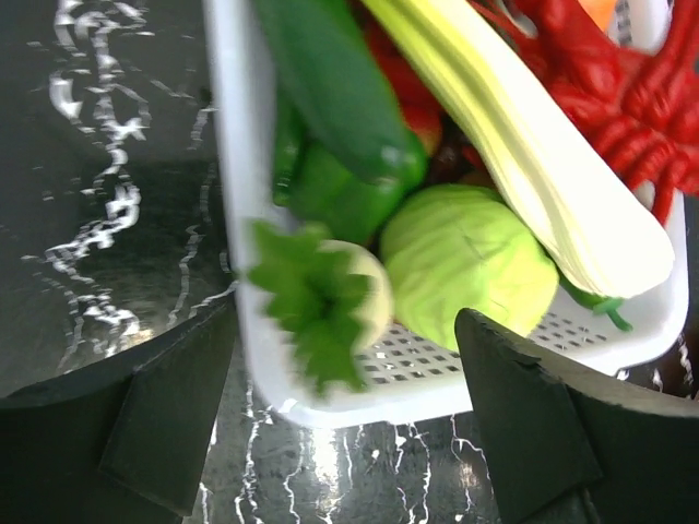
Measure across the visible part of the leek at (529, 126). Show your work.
True size ≈ 4.0 cm
Opposite edges: (484, 163), (556, 105)
Size in the image = √((556 − 484)² + (163 − 105)²) = 92 px
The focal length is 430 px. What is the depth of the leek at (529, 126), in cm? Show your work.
Depth = focal length × true size / size in the image = 430 × 4.0 / 92 = 18.7 cm
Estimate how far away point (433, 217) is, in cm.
20.7
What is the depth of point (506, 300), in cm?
19.9
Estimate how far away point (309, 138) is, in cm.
22.1
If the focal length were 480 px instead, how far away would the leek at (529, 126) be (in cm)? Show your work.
Depth = focal length × true size / size in the image = 480 × 4.0 / 92 = 20.9 cm
